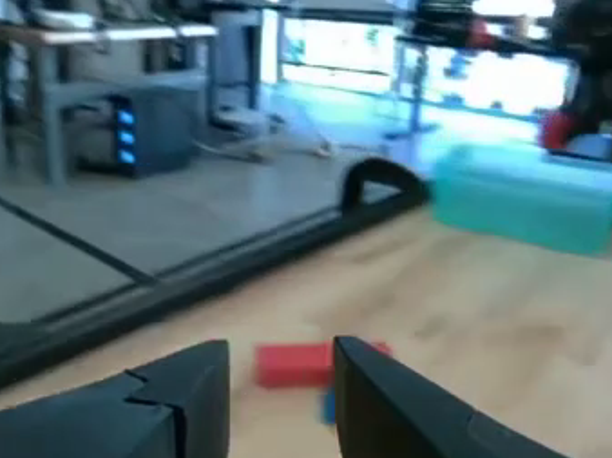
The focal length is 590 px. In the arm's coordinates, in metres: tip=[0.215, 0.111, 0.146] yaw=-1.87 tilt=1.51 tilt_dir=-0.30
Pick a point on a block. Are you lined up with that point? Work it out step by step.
Block: pixel (294, 364)
Spot straight below the gripper: below the image
Offset right in the image ≈ 0.040 m
Offset up in the image ≈ 0.230 m
Image right, in the arm's axes = (cos(yaw), sin(yaw)) = (cos(-1.87), sin(-1.87)) = (-0.295, -0.956)
Image up, in the arm's axes = (-sin(yaw), cos(yaw)) = (0.956, -0.295)
Move = offset right * image right + offset up * image up = 0.040 * (-0.295, -0.956) + 0.230 * (0.956, -0.295) = (0.208, -0.106) m
New position = tip + move = (0.215, 0.111) + (0.208, -0.106) = (0.423, 0.005) m
Distance to move = sqrt(0.208^2 + (-0.106)^2) = 0.233 m
Lined up (within 0.02 m)? 0.233 >= 0.02, so no
